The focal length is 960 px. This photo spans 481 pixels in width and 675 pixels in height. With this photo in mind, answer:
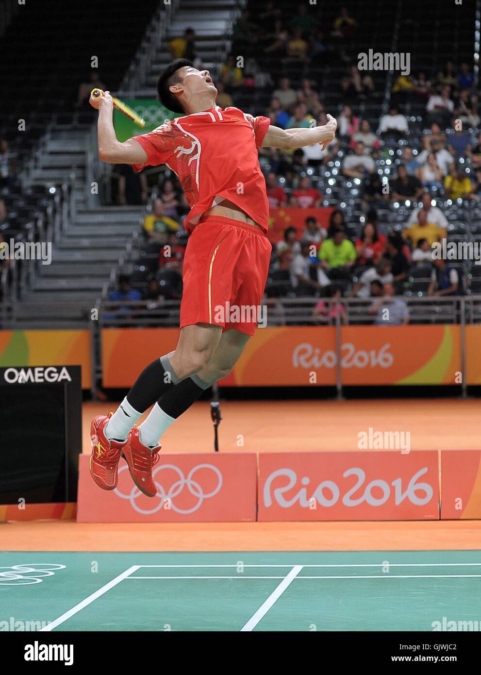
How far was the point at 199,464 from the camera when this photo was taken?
8.45m

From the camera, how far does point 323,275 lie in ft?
53.5

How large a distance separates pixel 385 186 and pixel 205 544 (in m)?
10.8

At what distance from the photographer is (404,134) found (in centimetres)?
1862

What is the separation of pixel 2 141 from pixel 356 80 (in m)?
7.49

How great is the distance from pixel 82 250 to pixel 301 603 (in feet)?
47.7

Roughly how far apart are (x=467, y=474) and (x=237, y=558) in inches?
92.5

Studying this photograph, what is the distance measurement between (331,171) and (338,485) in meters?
10.8

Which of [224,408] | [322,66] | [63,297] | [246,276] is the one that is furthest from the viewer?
[322,66]

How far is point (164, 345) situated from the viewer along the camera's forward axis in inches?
626

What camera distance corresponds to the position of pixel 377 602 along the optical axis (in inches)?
218

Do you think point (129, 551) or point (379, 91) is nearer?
point (129, 551)

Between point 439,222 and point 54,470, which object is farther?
point 439,222

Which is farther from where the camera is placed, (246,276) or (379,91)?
(379,91)

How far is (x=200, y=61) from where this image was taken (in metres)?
21.9

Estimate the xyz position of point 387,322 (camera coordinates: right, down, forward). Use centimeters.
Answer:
(241, -25, 1575)

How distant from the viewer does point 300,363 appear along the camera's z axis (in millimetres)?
15836

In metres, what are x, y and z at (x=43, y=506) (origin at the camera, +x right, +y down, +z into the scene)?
(-1.80, 1.54, 8.80)

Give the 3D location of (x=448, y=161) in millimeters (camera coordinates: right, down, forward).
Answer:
(3795, -3198, 17516)

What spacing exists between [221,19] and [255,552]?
63.7 ft

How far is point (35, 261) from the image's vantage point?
18688 mm

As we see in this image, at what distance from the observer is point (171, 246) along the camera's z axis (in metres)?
16.6

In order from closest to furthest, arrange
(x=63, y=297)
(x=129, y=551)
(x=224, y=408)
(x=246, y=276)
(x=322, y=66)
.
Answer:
(x=246, y=276) < (x=129, y=551) < (x=224, y=408) < (x=63, y=297) < (x=322, y=66)
